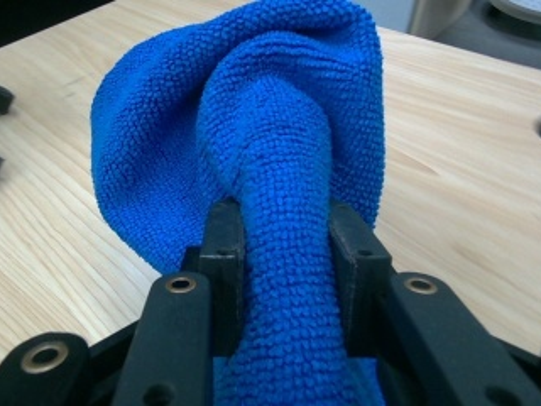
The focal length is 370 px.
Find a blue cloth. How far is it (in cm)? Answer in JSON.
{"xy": [237, 105], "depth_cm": 10.0}
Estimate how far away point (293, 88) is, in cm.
10.2
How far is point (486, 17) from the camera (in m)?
1.641
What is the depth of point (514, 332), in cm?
18.9
